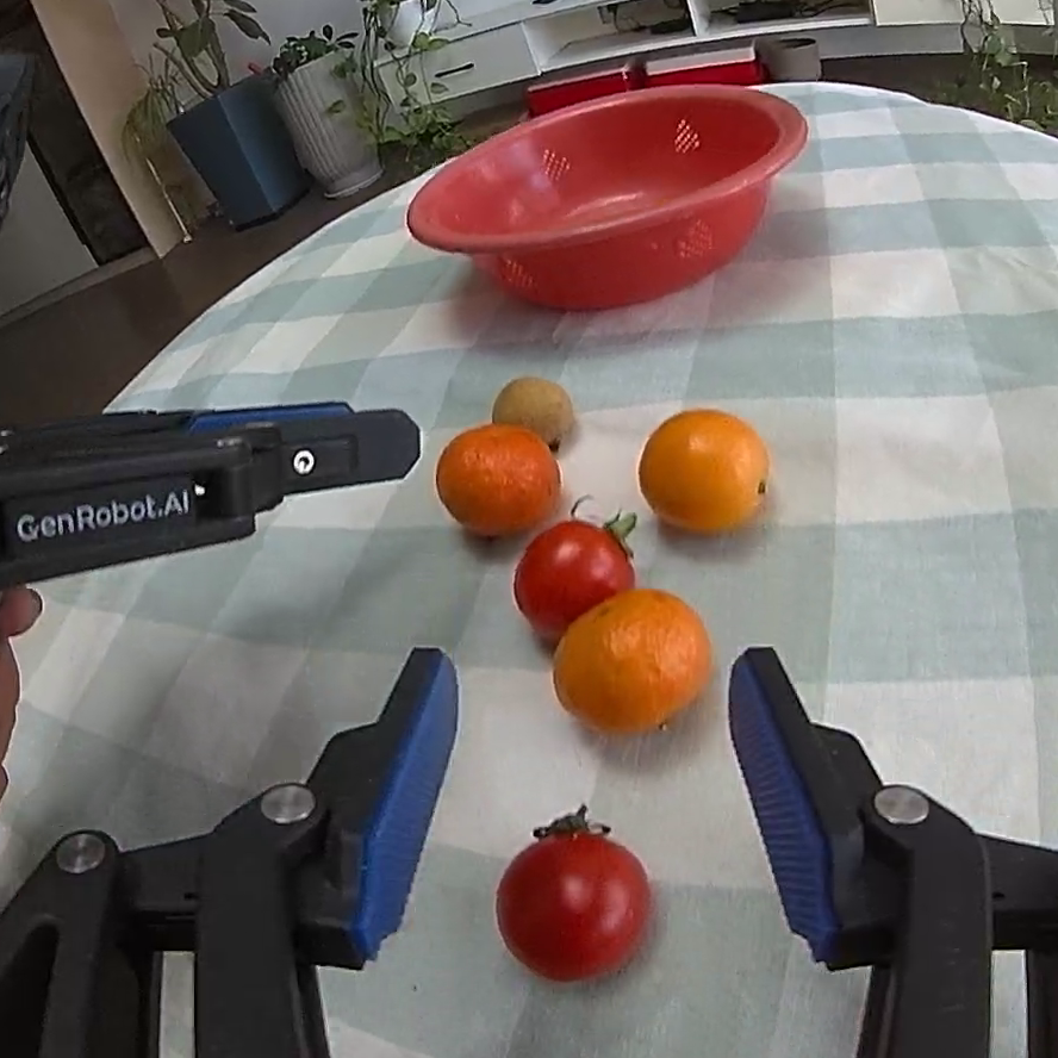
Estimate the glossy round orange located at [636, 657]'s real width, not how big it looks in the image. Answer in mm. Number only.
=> 37
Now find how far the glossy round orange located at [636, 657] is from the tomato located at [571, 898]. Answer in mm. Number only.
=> 55
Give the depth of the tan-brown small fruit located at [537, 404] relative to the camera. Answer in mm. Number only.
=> 253
